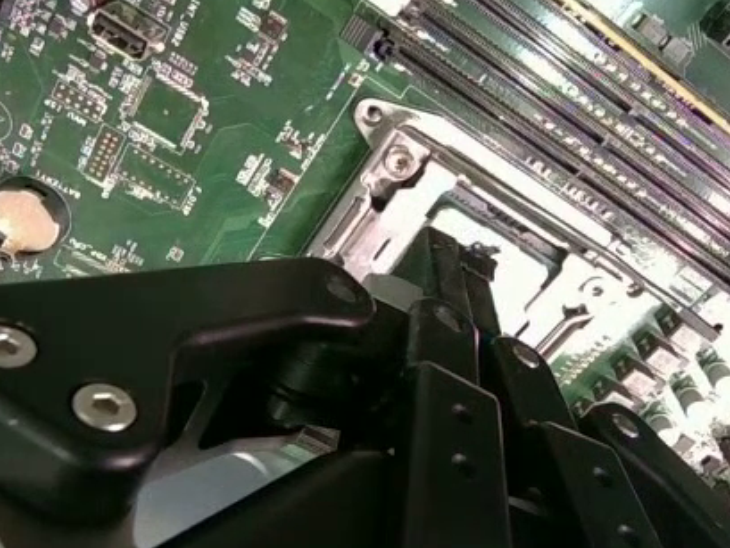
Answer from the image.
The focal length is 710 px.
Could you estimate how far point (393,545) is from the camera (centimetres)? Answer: roughly 6.9 centimetres
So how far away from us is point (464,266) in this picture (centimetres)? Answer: roughly 15.3 centimetres
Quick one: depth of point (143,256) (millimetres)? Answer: roughly 212 millimetres
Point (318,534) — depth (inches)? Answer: roughly 2.9 inches
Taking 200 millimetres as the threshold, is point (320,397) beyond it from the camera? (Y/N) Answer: N
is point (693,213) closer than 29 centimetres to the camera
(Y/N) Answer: Y
